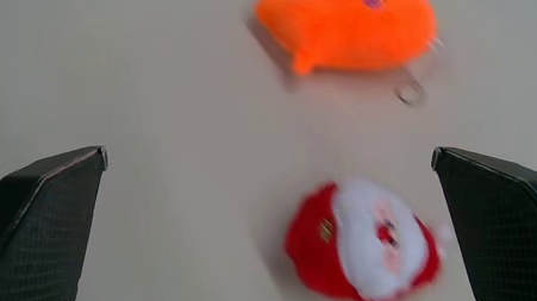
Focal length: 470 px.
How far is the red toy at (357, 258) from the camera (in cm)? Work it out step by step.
Physical size ≈ 5.3 cm
Edges: (336, 298), (393, 194)
Size in the image = √((393 − 336)² + (298 − 194)²) = 119 px
Depth = focal length × physical size ÷ size in the image = 470 × 5.3 ÷ 119 = 20.9 cm
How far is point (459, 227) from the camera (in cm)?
9.3
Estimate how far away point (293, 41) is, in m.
0.284
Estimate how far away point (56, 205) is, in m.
0.076
